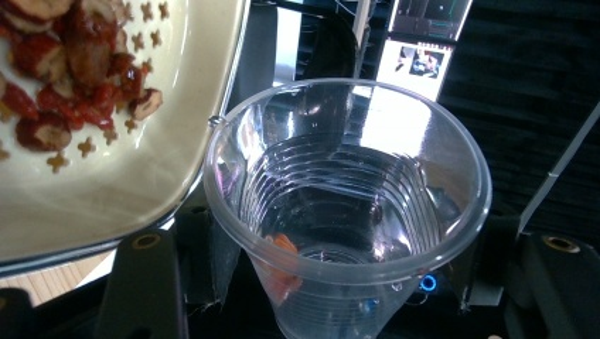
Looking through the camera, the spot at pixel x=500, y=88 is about 212 cm away.
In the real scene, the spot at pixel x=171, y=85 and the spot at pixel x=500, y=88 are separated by 251 cm, point to point.
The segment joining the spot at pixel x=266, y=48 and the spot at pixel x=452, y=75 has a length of 161 cm.
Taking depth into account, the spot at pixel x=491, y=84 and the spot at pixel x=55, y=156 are 253 cm apart.
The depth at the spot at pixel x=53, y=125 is 9 cm.
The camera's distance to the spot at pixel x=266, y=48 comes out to 106 cm.
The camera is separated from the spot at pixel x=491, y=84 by 211 cm.
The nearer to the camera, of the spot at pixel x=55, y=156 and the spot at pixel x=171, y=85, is the spot at pixel x=55, y=156.
